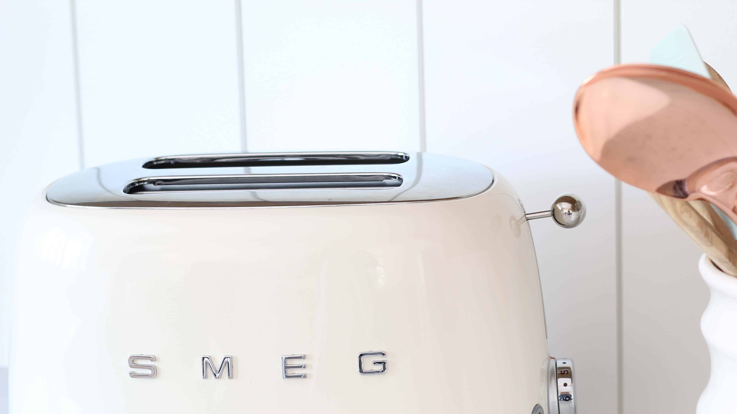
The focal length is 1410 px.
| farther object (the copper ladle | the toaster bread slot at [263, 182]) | toaster bread slot |
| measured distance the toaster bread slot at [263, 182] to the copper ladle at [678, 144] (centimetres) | 30.6 |
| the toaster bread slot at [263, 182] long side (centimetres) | 16.6 |
